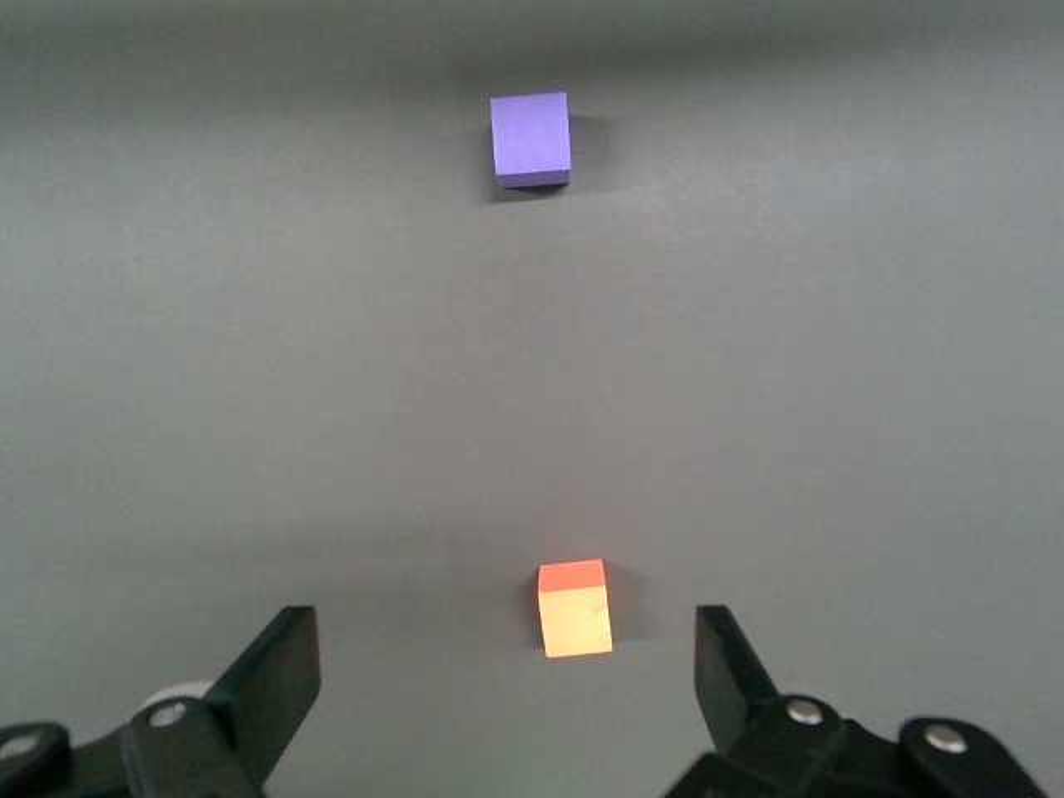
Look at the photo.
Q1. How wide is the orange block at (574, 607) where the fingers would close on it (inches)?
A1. 2.3

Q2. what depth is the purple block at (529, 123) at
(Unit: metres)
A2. 0.516

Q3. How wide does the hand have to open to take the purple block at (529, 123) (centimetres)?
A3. 6.1

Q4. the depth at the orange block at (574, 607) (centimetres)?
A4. 56.8

